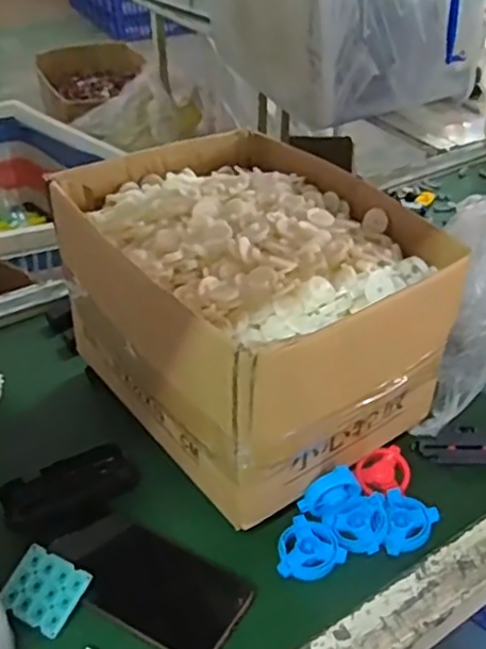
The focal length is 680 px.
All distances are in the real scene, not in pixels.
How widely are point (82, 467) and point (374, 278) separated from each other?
1.001 ft

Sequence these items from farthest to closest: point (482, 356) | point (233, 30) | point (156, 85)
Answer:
1. point (156, 85)
2. point (233, 30)
3. point (482, 356)

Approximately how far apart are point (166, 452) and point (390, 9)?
34.53 inches

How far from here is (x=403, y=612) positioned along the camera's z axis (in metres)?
0.489

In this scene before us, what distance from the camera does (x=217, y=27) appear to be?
55.44 inches

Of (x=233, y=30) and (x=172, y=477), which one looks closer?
(x=172, y=477)

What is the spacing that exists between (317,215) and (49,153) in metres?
1.667

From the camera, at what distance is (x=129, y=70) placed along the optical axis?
2373 millimetres

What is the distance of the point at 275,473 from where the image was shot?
0.514 m

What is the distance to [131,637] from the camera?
495mm

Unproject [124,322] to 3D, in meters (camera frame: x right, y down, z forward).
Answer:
(-0.094, 0.001, 0.565)

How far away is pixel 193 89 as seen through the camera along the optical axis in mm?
2176

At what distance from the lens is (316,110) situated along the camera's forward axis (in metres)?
1.181

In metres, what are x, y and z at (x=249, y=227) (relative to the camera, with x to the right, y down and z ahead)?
(0.007, -0.080, 0.584)

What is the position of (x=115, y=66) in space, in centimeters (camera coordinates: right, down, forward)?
(-40.8, -83.6, 237.6)

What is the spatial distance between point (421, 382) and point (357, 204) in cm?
17.5

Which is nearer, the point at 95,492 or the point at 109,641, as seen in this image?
the point at 109,641

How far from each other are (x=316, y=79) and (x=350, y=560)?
0.855 metres

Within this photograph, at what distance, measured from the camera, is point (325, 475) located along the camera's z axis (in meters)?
0.563

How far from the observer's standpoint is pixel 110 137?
1.939m

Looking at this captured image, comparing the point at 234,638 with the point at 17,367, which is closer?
the point at 234,638

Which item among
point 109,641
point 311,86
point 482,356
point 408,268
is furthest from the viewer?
point 311,86

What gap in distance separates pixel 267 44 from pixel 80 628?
101.3cm
